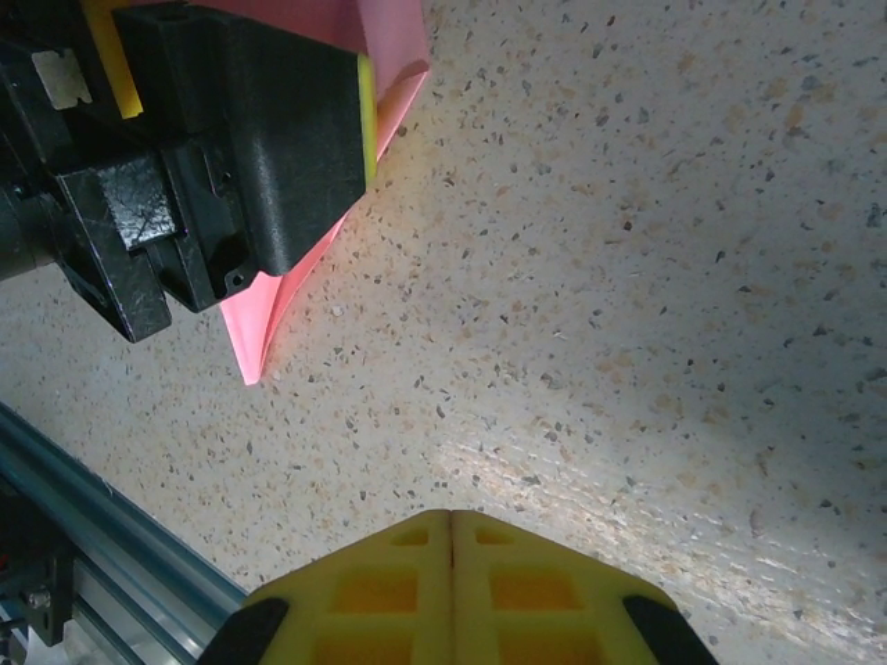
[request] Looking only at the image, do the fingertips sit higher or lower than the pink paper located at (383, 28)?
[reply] lower
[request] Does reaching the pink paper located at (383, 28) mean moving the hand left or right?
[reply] left
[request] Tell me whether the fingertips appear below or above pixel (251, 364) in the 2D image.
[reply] below
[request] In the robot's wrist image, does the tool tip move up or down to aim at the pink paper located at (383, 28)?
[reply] up
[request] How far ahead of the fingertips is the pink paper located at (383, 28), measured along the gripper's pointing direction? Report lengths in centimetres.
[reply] 12.4 centimeters
